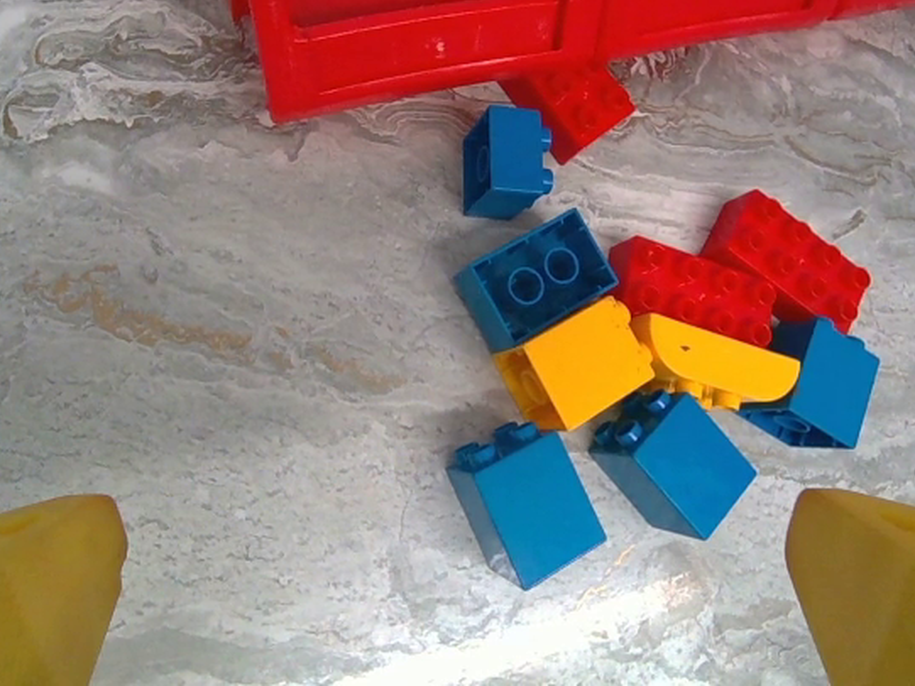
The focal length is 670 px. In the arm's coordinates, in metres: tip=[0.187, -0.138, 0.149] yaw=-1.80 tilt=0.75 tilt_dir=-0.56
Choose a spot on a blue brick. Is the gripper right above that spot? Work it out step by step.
Blue brick: pixel (525, 504)
Spot straight below the gripper: (336, 485)
Gap right in the picture ≈ 0.055 m
Gap up in the picture ≈ -0.005 m
Picture right, in the arm's axes = (cos(yaw), sin(yaw)) = (cos(-1.80), sin(-1.80)) = (-0.227, -0.974)
Picture up, in the arm's axes = (-sin(yaw), cos(yaw)) = (0.974, -0.227)
Move = gap right * picture right + gap up * picture up = 0.055 * (-0.227, -0.974) + (-0.005) * (0.974, -0.227) = (-0.017, -0.052) m
Target = tip + move = (0.187, -0.138) + (-0.017, -0.052) = (0.170, -0.190) m
Distance to move = sqrt((-0.017)^2 + (-0.052)^2) = 0.055 m
Lined up (within 0.02 m)? 0.055 >= 0.02, so no
